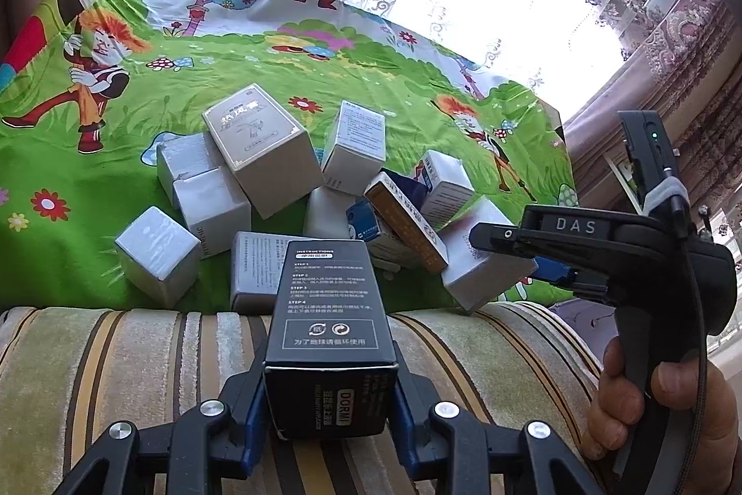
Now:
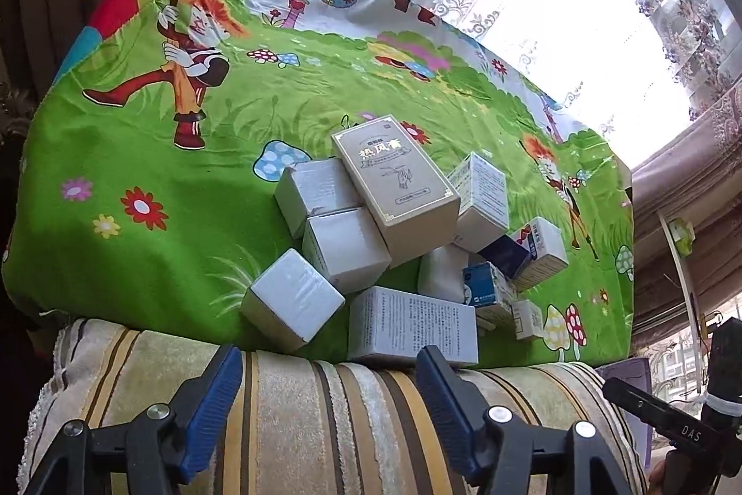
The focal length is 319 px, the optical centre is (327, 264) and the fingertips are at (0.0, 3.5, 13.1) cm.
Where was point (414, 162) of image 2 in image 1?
[268, 114]
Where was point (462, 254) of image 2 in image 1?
[347, 199]
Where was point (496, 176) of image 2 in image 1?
[372, 118]
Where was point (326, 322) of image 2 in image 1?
[191, 267]
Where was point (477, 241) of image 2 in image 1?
[359, 183]
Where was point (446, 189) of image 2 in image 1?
[293, 127]
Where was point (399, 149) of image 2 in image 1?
[255, 108]
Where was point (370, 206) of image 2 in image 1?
[226, 160]
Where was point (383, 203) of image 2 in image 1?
[234, 153]
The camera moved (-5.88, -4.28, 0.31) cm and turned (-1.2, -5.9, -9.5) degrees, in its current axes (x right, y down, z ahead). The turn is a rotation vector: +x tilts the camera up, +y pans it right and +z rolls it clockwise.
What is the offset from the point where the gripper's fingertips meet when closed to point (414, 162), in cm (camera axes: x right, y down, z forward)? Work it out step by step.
Same point in image 1: (268, 114)
Lens distortion: too large to triangulate
Estimated depth ≈ 19.4 cm
Right of the camera ≈ 5.7 cm
Down from the camera ≈ -6.6 cm
From the fingertips = (right, down, depth) - fingertips = (5.7, -6.6, 19.4) - (0.0, 3.5, 13.1) = (5.7, -10.1, 6.3) cm
Would the fingertips close on that exact spot? no
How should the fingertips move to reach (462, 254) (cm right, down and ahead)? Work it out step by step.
Same point in image 1: (347, 199)
Lens distortion: too large to triangulate
Estimated depth ≈ 23.7 cm
Right of the camera ≈ 10.8 cm
Down from the camera ≈ -0.8 cm
From the fingertips = (right, down, depth) - fingertips = (10.8, -0.8, 23.7) - (0.0, 3.5, 13.1) = (10.8, -4.3, 10.6) cm
Would the fingertips close on that exact spot? no
